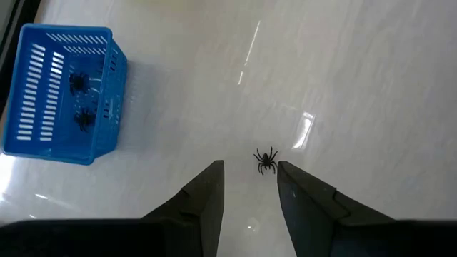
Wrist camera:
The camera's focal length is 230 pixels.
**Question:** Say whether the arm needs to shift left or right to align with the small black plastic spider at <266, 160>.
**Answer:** right

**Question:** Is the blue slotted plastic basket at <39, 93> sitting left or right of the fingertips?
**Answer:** left

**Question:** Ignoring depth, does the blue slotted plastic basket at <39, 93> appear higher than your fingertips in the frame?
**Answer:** yes

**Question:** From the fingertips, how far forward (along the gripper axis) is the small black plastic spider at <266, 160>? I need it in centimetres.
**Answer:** approx. 15.3 cm

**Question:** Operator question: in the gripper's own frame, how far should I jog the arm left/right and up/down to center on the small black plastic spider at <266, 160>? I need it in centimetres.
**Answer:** 3.3 cm to the right, then 7.3 cm down

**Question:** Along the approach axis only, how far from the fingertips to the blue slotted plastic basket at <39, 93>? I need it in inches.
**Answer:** approx. 7.4 in

